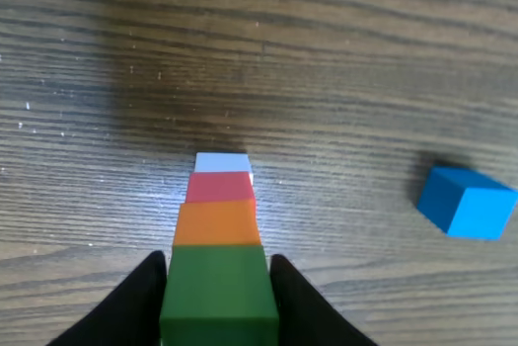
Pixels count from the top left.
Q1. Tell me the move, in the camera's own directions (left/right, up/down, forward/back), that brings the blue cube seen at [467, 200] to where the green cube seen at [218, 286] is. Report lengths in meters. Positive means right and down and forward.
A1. [-0.115, 0.014, -0.070]

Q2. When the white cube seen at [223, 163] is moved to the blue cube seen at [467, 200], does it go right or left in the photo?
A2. right

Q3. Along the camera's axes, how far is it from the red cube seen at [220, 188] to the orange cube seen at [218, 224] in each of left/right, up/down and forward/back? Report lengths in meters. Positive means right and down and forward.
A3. [-0.001, 0.010, -0.023]

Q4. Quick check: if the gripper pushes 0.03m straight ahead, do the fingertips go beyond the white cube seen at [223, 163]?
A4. no

